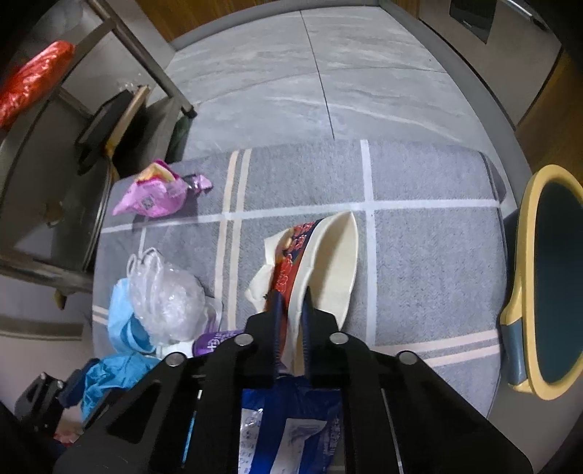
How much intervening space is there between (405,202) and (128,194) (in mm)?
270

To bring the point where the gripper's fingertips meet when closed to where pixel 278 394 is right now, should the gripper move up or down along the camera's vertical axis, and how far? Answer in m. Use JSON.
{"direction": "down", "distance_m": 0.065}

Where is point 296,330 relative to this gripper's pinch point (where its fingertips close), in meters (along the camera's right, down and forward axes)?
(0.001, 0.008, -0.023)

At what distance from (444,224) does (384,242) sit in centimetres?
5.8

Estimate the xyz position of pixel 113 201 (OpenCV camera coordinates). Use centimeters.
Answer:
(-27.9, -6.2, 26.1)

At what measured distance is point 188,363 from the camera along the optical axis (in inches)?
2.55

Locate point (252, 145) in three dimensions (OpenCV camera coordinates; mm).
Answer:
(-99, -235, 508)

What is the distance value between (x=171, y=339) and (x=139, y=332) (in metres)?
0.059

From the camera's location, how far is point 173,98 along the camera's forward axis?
0.485 meters

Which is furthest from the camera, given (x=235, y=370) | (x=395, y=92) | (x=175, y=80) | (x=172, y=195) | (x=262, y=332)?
(x=175, y=80)

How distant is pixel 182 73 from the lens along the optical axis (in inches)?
29.07

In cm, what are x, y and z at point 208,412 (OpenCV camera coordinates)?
(-2.3, 4.6, 4.3)

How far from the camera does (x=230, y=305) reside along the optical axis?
0.609ft

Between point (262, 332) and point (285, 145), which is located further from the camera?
point (285, 145)

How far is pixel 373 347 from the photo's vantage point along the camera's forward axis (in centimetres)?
15.2

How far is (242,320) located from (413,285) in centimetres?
14.4

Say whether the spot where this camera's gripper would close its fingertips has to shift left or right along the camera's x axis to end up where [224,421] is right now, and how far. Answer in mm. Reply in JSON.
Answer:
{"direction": "left", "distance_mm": 19}

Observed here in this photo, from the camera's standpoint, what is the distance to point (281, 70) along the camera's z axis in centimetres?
56.9

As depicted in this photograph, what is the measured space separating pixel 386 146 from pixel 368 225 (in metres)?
0.082

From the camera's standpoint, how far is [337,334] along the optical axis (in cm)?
8.0

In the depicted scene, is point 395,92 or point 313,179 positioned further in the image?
point 395,92

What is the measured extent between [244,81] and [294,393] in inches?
31.60

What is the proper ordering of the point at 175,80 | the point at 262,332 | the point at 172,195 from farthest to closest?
the point at 175,80, the point at 172,195, the point at 262,332

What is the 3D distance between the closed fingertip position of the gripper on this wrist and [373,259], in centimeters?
7.6

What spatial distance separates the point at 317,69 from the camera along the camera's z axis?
0.541 metres

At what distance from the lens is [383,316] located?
15.6 cm

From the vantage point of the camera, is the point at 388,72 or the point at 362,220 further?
the point at 388,72
